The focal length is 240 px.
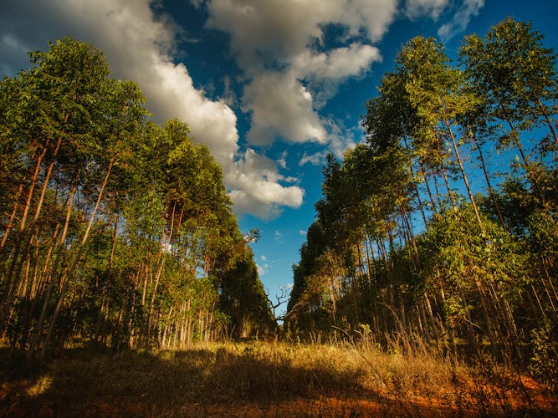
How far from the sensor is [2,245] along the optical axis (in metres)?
9.72

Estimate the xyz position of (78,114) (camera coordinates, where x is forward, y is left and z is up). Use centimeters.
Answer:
(939, 781, 365)

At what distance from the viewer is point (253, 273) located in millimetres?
36121

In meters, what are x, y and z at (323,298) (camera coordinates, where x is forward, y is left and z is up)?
(29.42, -5.39, -10.87)

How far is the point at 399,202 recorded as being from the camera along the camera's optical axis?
43.1 feet

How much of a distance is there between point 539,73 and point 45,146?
65.2ft

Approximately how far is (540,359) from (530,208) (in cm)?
1416

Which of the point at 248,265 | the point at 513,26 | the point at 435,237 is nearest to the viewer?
the point at 435,237

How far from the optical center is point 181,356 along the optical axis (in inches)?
480

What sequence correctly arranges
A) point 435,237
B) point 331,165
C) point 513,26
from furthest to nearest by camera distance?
point 331,165, point 513,26, point 435,237

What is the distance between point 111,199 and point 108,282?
5.22m

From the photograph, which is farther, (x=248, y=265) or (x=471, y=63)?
(x=248, y=265)

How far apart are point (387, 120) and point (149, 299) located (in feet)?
55.4

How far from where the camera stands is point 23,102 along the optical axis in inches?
328

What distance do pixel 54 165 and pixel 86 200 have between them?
6.96 ft

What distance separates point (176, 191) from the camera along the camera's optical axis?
16.0m

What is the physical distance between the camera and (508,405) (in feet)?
10.9

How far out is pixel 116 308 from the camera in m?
16.8

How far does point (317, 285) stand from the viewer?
83.4 ft

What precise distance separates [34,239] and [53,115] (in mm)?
11112

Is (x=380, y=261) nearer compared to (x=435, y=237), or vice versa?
(x=435, y=237)

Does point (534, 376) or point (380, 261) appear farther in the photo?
point (380, 261)

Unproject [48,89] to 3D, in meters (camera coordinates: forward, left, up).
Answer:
(9.06, 8.67, 4.46)
